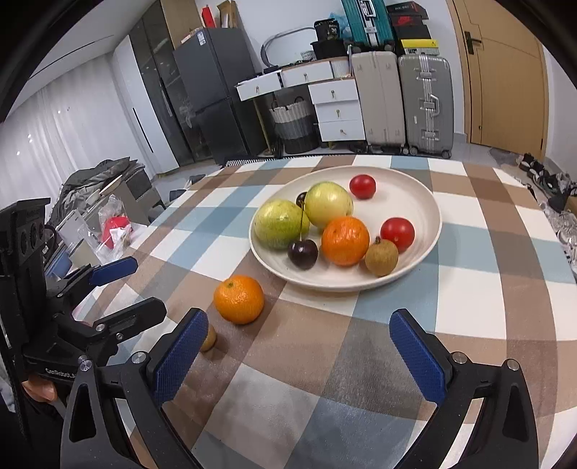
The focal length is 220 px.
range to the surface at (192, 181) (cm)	183.6
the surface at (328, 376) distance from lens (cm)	12.9
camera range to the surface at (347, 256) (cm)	17.2
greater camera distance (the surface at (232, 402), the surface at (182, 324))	surface at (232, 402)
